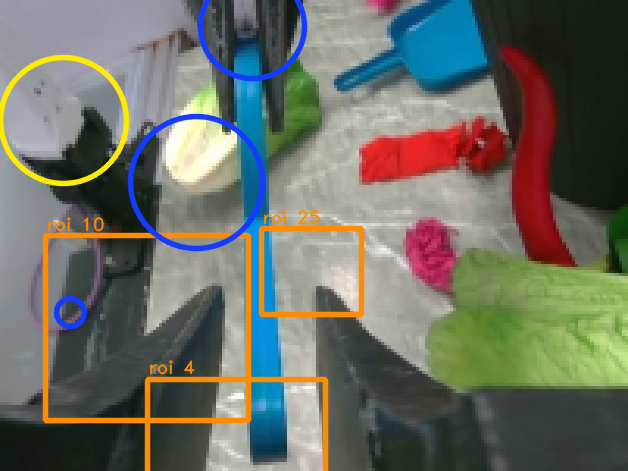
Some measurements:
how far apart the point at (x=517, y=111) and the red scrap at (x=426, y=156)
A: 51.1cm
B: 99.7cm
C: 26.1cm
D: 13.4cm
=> D: 13.4cm
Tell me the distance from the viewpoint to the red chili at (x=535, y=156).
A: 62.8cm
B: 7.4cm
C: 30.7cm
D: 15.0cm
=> C: 30.7cm
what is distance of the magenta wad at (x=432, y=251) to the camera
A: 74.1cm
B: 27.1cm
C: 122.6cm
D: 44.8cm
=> D: 44.8cm
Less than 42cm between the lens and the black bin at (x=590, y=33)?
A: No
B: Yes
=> B: Yes
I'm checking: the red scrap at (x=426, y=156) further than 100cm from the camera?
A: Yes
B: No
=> B: No
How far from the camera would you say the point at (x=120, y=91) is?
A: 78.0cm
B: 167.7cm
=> A: 78.0cm
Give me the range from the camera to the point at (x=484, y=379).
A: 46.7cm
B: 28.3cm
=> B: 28.3cm
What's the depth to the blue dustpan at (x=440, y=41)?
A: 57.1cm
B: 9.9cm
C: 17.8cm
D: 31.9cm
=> A: 57.1cm
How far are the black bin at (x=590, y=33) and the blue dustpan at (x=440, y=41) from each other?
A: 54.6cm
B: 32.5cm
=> B: 32.5cm
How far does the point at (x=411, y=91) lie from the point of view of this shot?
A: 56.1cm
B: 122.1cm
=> A: 56.1cm
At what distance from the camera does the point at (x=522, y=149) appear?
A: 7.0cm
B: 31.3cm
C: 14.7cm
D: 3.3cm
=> B: 31.3cm
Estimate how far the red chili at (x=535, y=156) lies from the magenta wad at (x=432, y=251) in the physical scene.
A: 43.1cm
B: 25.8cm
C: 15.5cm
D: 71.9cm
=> C: 15.5cm
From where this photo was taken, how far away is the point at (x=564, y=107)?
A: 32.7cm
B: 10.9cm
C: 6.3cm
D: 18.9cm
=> A: 32.7cm
